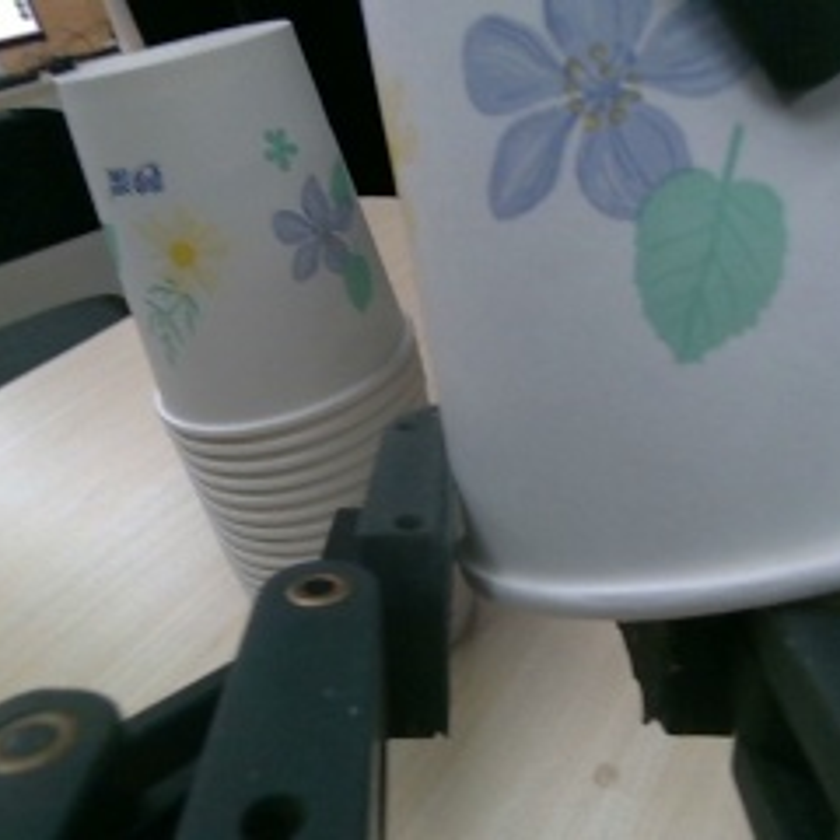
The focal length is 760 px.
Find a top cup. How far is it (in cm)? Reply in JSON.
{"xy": [215, 169], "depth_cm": 15.4}
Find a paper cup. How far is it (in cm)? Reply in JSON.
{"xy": [792, 358], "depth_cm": 6.6}
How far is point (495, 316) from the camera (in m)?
0.08
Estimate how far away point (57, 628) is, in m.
0.28
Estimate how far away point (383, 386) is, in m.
0.19
